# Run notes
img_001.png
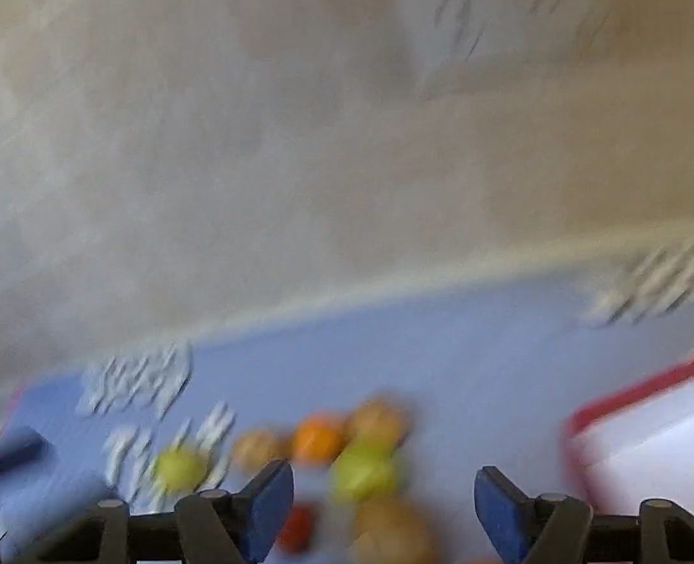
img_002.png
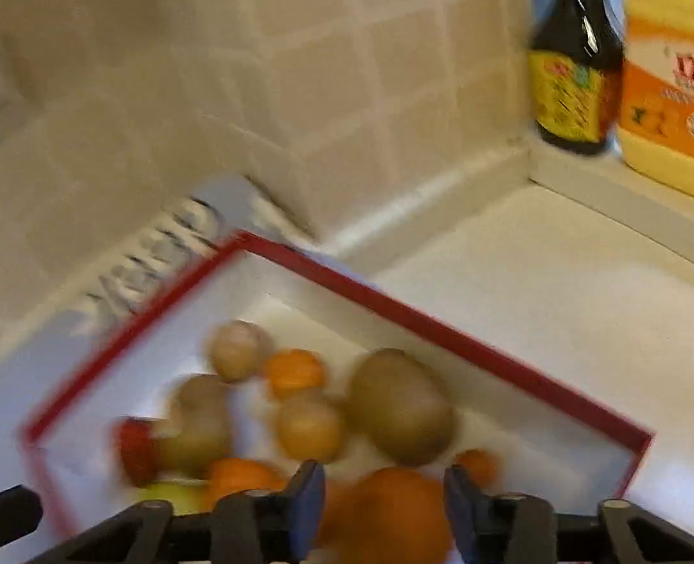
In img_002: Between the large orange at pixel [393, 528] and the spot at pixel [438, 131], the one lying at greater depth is the spot at pixel [438, 131].
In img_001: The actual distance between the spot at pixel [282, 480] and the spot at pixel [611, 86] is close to 38 centimetres.
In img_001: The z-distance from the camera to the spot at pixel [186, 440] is 44 centimetres.
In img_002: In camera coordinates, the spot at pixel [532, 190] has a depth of 45 centimetres.
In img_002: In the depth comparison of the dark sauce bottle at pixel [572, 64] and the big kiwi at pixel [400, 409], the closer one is the big kiwi.
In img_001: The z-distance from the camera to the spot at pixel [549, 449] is 31 centimetres.
